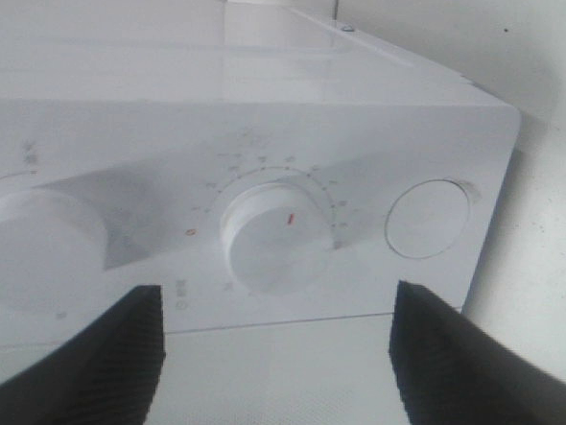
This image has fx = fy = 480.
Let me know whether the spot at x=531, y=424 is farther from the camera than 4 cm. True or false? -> True
